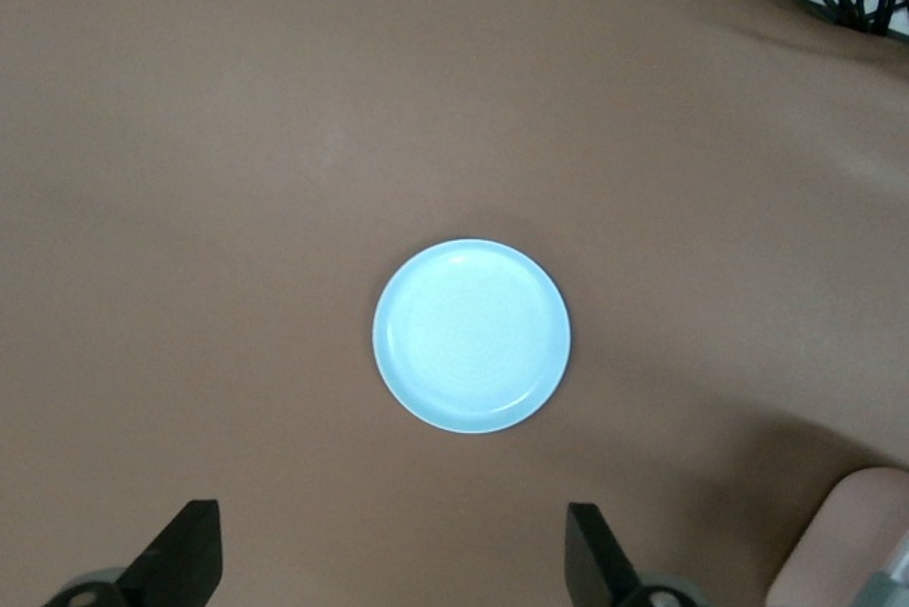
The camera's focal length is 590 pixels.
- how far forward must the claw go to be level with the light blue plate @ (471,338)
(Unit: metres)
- 0.404 m.
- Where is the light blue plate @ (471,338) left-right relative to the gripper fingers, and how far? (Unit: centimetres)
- Right by 4.9 cm.
